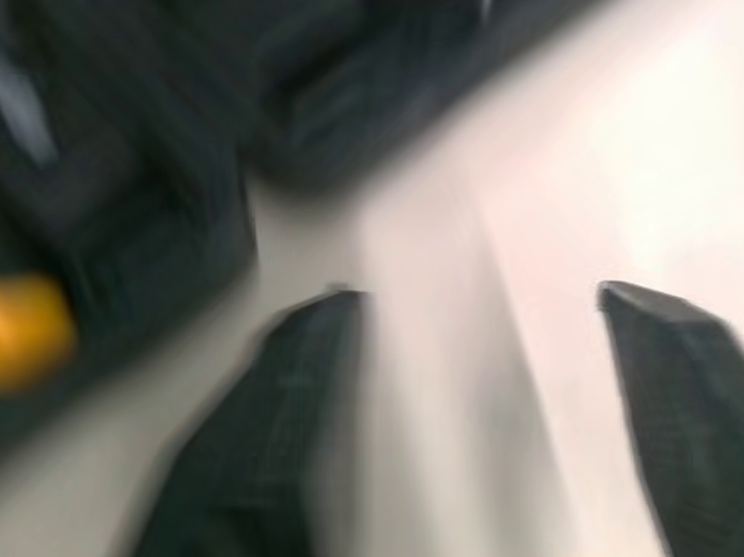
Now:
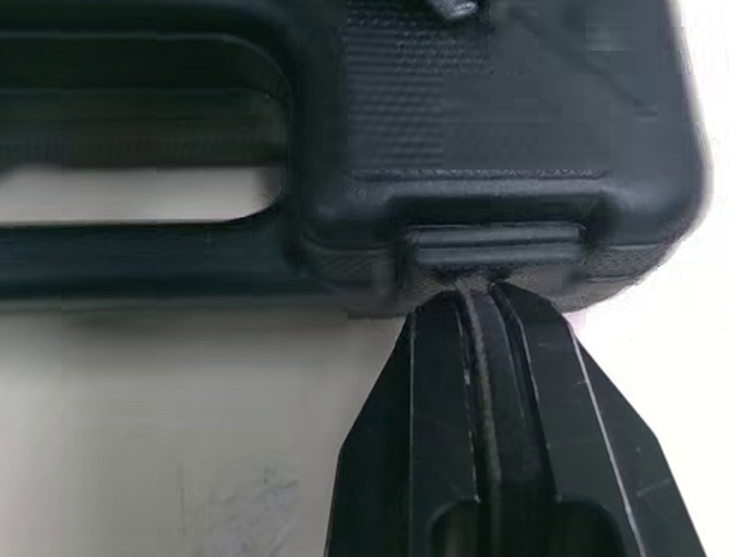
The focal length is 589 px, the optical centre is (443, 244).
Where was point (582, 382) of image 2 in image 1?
on the gripper
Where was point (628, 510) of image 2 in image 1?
on the gripper
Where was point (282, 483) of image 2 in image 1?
out of view
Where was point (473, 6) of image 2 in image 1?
moved
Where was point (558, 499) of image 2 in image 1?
on the gripper
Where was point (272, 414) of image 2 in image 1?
out of view
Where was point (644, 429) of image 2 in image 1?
on the gripper
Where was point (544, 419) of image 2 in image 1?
on the gripper
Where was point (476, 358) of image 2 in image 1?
on the gripper
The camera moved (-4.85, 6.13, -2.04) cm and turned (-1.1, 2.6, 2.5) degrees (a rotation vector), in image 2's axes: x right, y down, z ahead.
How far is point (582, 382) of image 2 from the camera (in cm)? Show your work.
In image 1: it moves with the camera, so can't triangulate
Estimated depth ≈ 6.6 cm
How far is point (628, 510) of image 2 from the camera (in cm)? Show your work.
In image 1: it moves with the camera, so can't triangulate
Estimated depth ≈ 5.5 cm
